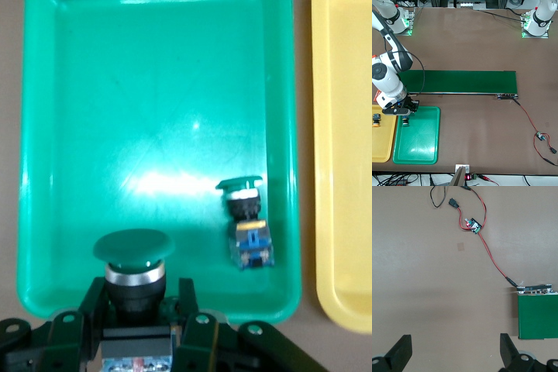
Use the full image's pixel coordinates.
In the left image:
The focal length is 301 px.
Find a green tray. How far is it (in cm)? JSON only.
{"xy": [148, 93], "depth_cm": 29.7}
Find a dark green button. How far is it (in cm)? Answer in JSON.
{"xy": [133, 259], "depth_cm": 12.8}
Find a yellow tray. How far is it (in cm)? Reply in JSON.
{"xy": [364, 155], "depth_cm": 27.7}
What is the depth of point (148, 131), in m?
0.295
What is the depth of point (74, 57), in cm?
30.4
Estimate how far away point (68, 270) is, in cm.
29.2
